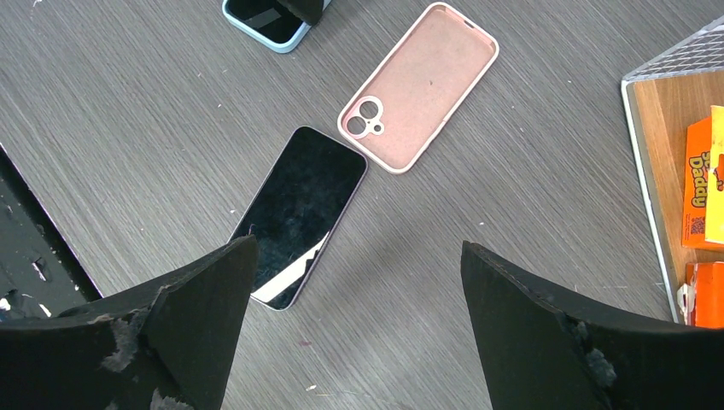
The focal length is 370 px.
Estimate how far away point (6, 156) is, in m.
0.321
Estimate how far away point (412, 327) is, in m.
0.303
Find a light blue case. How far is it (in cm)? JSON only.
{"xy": [283, 49], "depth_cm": 32.3}
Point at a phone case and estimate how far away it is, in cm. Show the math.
Position in the image: (430, 70)
Edge pixels: (384, 60), (451, 114)
Size in pixels = √((451 − 384)² + (114 − 60)²) = 86 px
True size ≈ 7.6 cm
Distance = focal length × true size ÷ size in pixels = 370 × 7.6 ÷ 86 = 32.7 cm
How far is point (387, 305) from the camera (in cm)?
30.5
